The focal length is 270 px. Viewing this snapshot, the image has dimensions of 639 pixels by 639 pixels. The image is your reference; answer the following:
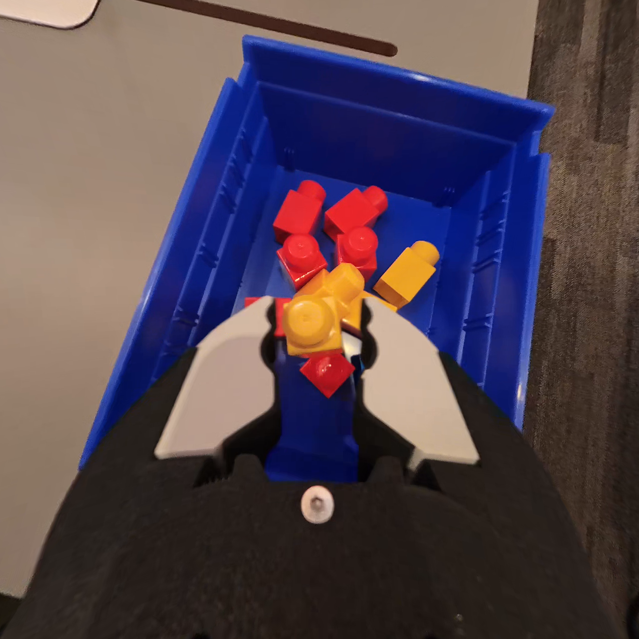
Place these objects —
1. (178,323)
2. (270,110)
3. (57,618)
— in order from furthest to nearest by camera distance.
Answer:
(270,110) > (178,323) > (57,618)

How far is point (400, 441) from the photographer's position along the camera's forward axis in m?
0.064

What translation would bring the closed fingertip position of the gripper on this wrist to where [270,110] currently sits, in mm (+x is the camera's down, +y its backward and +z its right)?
(-162, -77, -40)

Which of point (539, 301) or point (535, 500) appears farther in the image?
point (539, 301)

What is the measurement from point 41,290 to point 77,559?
306mm

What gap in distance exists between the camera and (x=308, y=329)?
0.117 m

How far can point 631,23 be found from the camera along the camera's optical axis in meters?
1.273

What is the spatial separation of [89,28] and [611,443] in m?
1.646

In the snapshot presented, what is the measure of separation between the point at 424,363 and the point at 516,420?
0.100 m

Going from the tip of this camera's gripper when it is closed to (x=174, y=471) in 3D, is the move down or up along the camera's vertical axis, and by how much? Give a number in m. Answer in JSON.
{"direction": "down", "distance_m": 0.042}

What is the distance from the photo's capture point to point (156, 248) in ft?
0.851

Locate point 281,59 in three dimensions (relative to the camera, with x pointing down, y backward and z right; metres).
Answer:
(-0.179, -0.184, -0.026)

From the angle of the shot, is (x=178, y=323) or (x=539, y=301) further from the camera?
(x=539, y=301)

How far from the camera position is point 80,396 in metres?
0.234

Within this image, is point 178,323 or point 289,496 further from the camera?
point 178,323

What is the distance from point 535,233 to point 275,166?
229 millimetres

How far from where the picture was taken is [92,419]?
0.759ft

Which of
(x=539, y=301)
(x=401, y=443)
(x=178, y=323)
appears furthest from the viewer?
(x=539, y=301)

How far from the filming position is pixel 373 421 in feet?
0.226

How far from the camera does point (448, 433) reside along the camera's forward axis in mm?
66

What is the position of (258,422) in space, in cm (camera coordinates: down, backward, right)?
(2.6, -6.8, -1.5)

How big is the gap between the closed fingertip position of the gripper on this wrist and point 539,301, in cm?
123.4

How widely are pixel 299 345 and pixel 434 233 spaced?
0.214 m

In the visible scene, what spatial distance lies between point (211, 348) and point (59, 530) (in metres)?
0.053

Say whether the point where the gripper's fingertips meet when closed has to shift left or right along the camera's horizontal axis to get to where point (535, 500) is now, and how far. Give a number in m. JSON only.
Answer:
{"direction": "right", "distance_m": 0.044}

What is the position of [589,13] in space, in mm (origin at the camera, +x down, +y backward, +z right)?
(-1459, -1277, 1285)

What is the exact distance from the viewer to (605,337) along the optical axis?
1019mm
